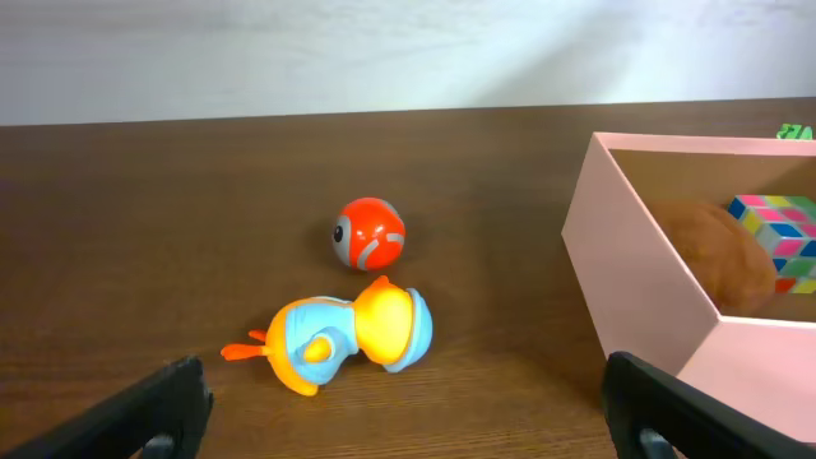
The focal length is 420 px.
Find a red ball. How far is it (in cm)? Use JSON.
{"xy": [370, 230], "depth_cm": 31.0}
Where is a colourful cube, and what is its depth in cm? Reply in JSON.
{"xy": [778, 217], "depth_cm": 30.8}
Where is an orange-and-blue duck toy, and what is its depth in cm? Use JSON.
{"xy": [324, 327], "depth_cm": 23.7}
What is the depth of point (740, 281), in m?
0.277
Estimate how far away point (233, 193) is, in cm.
43.8
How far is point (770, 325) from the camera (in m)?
0.173
